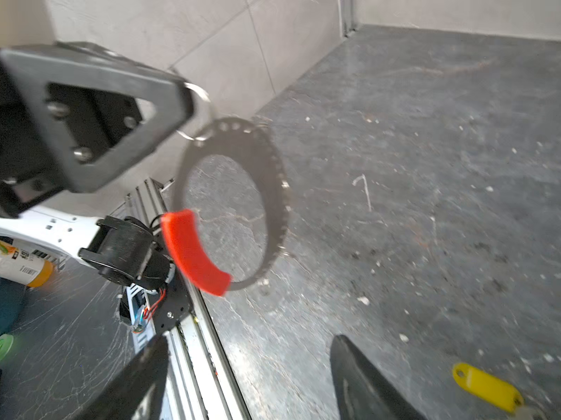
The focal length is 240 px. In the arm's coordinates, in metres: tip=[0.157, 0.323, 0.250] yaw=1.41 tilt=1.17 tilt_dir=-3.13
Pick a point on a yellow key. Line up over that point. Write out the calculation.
Yellow key: pixel (486, 386)
Spot straight below the gripper: (326, 385)
Gap right in the image ~ 0.148 m
Gap up in the image ~ -0.004 m
Image right, in the arm's axes = (cos(yaw), sin(yaw)) = (cos(1.41), sin(1.41)) = (0.160, 0.987)
Image up, in the arm's axes = (-sin(yaw), cos(yaw)) = (-0.987, 0.160)
Move = gap right * image right + gap up * image up = 0.148 * (0.160, 0.987) + (-0.004) * (-0.987, 0.160) = (0.028, 0.145) m
New position = tip + move = (0.157, 0.323) + (0.028, 0.145) = (0.185, 0.468) m
Length of the move = sqrt(0.028**2 + 0.145**2) = 0.148 m
Already lined up (within 0.02 m)? 0.148 >= 0.02, so no
